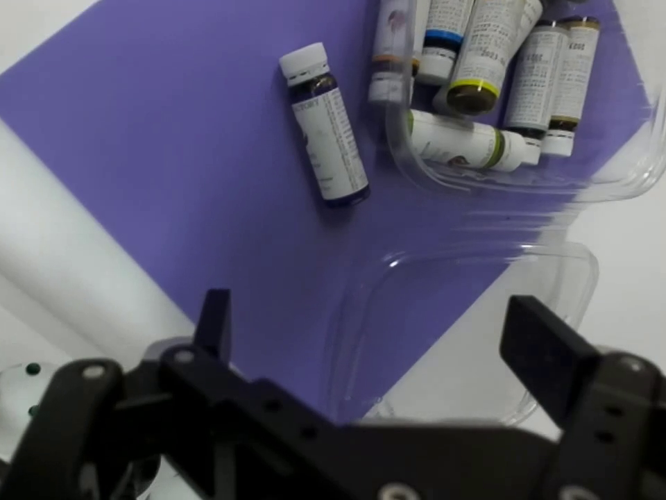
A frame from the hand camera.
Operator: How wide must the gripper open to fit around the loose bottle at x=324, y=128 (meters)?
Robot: 0.023 m
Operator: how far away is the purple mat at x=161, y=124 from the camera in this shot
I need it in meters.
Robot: 0.234 m
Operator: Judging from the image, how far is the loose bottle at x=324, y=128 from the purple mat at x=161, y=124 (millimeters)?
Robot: 76 mm
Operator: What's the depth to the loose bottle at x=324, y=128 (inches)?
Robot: 9.4 in
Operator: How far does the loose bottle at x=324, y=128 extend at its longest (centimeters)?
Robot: 7.6 cm
